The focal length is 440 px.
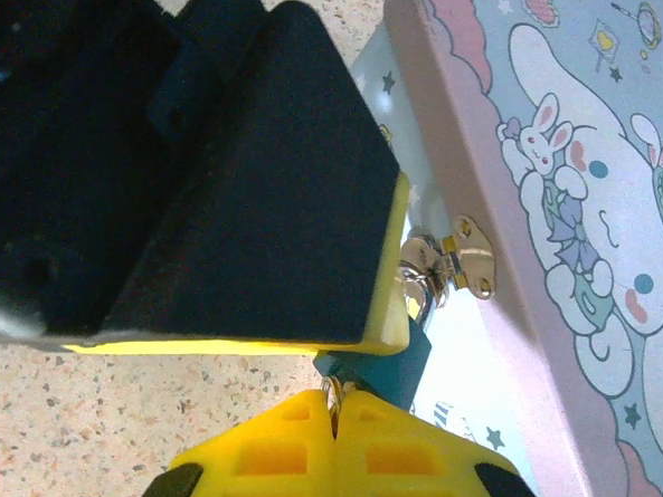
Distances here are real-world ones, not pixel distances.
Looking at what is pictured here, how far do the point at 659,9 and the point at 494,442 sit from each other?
171mm

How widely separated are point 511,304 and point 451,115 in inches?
2.06

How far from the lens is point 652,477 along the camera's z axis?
4.34 inches

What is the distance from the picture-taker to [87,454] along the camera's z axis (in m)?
0.14

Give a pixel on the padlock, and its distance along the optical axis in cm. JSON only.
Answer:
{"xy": [385, 361], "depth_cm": 9.6}

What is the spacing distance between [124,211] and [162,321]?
18 millimetres

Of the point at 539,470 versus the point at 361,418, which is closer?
the point at 361,418

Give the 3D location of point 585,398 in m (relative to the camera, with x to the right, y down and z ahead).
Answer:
(0.064, 0.038, 0.109)

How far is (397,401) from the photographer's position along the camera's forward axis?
0.10 meters

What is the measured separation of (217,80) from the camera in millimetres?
63

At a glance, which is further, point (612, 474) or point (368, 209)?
point (612, 474)

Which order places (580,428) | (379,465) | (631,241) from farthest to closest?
(631,241) > (580,428) > (379,465)

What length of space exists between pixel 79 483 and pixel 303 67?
0.14m

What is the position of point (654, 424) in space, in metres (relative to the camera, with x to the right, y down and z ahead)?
(0.086, 0.047, 0.115)

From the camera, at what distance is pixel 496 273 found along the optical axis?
4.48 inches

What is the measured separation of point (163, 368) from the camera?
148mm

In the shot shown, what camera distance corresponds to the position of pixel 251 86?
6.2 centimetres

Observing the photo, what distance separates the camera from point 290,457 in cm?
7.2

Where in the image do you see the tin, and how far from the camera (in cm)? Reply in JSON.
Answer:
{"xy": [552, 204], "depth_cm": 12.2}

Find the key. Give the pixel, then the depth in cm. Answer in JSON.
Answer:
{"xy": [332, 394], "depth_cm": 8.8}
